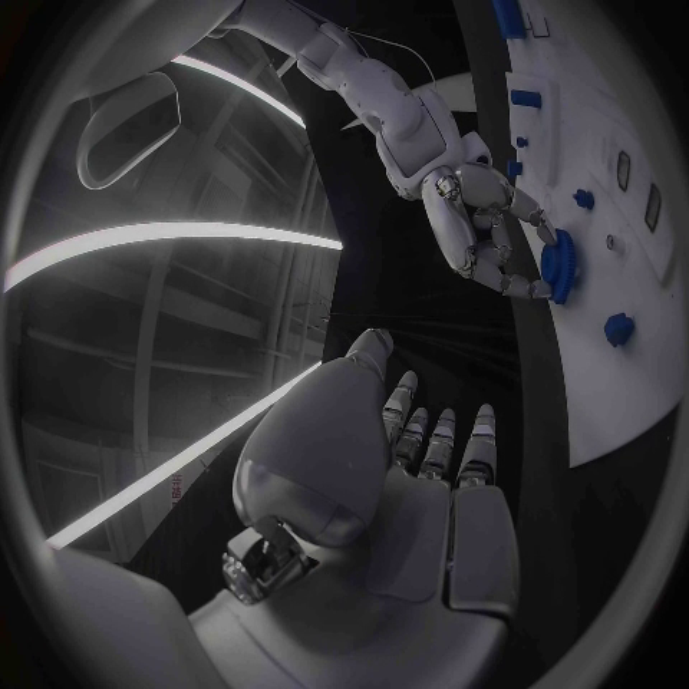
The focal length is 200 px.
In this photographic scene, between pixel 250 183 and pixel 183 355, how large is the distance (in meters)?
1.887

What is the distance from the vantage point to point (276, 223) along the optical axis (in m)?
2.389

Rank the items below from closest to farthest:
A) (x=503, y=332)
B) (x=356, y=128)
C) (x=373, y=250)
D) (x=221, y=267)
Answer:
(x=503, y=332) < (x=356, y=128) < (x=373, y=250) < (x=221, y=267)

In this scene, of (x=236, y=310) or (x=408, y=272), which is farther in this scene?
(x=236, y=310)

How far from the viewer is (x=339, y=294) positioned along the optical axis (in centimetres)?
152.0

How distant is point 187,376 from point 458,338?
251.2 centimetres

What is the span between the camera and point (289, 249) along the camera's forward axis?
2.244 meters

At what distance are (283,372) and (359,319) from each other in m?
1.244

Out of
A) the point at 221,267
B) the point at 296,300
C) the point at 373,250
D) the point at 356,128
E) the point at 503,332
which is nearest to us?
the point at 503,332

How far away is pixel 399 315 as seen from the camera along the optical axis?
1217 mm

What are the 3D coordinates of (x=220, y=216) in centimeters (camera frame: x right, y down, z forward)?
(-148.4, -120.8, 178.0)

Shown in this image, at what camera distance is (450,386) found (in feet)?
2.678

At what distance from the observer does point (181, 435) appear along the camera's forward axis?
1.641 metres

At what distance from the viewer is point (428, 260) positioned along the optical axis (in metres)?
1.249

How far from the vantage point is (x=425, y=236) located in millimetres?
1282

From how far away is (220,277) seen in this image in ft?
6.160

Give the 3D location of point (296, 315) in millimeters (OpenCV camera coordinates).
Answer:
(-647, -312, 2352)

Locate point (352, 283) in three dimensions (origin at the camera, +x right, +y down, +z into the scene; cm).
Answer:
(2.9, -39.9, 151.1)

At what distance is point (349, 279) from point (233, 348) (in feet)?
5.032

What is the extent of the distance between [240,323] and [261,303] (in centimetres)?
43.2

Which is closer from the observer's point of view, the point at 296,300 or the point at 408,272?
the point at 408,272

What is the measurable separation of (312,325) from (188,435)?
1.890 metres

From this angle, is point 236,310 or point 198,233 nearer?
point 198,233
